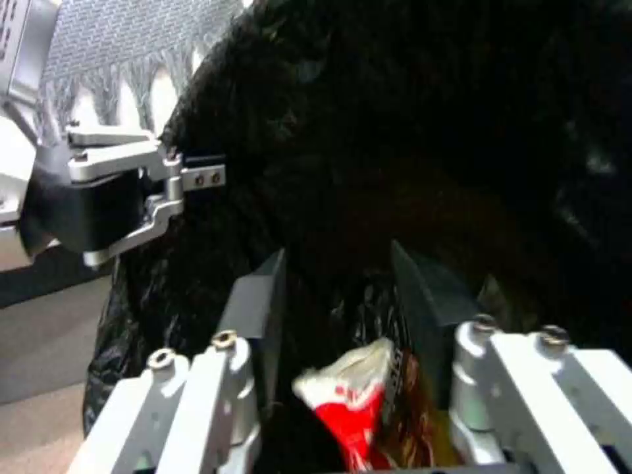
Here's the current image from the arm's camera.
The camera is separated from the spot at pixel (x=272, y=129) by 233 mm.
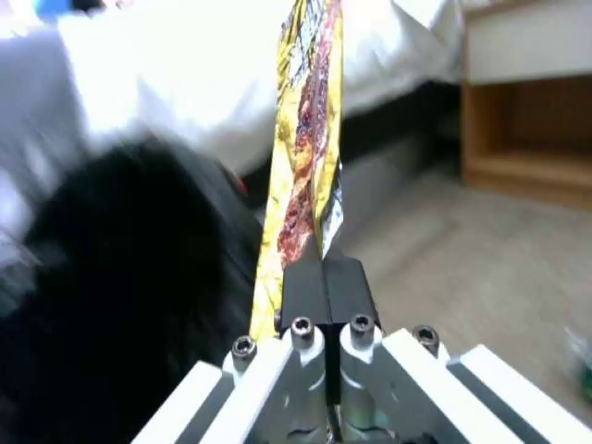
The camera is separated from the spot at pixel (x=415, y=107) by 978 mm.
